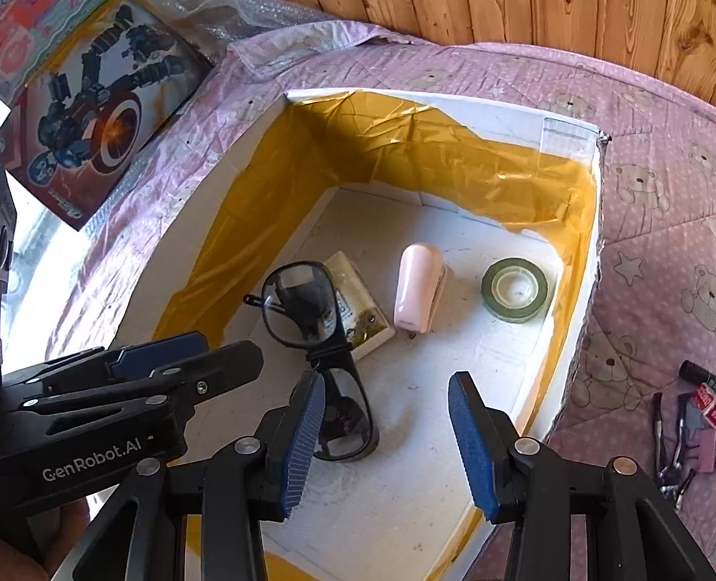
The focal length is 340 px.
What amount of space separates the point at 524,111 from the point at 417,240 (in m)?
0.143

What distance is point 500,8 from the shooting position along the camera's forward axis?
320 mm

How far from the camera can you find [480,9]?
0.339m

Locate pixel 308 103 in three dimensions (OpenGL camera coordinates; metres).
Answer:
(-0.040, 0.140, -0.230)

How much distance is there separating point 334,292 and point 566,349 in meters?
0.165

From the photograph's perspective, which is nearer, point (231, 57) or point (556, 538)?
point (556, 538)

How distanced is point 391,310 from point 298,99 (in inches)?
6.96

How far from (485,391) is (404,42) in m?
0.526

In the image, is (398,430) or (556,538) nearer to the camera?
(556,538)

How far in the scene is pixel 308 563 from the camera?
0.187 meters

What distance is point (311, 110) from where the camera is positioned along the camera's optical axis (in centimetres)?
23.5

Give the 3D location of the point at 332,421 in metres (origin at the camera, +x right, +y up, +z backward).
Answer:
(-0.018, -0.085, -0.213)

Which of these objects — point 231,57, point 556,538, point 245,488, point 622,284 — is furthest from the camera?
point 231,57

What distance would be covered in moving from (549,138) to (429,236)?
134 millimetres

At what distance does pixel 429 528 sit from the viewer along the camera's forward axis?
18.0 centimetres

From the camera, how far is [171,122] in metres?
0.538

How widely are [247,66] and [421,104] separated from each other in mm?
470

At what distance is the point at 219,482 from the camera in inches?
2.58

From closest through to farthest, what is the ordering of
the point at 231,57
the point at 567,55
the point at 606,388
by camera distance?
the point at 606,388 < the point at 567,55 < the point at 231,57

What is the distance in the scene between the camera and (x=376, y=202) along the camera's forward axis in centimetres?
30.6

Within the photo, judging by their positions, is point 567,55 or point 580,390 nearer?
point 580,390

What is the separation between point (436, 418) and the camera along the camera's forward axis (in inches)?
8.36

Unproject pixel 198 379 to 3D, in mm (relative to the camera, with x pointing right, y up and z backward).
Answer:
(-64, -35, -124)
